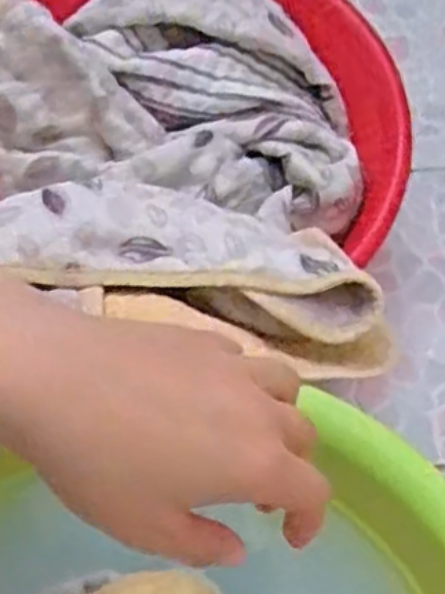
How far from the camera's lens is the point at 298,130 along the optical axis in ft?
2.206

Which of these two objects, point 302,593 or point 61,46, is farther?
point 61,46

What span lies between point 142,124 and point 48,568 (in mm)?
349

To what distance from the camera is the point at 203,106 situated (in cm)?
69.5

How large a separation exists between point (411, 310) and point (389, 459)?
0.250 meters

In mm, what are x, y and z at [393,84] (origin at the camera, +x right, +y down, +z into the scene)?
(135, -163, 683)

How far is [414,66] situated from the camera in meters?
0.867

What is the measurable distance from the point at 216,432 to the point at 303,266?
29.6 centimetres

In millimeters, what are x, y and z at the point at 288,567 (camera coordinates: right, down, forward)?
(46, 190, 558)

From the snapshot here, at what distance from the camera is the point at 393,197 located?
0.666 m

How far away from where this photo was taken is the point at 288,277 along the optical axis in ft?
1.803

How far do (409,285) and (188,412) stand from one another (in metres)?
0.520

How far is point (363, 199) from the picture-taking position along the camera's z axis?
66.7cm

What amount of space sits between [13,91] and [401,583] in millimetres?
464

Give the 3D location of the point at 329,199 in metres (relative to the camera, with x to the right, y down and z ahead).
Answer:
(0.082, -0.072, 0.646)

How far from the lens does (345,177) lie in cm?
66.1

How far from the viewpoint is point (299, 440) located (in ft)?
1.043

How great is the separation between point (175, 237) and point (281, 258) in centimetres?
7.1

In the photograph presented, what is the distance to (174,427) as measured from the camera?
0.268 m
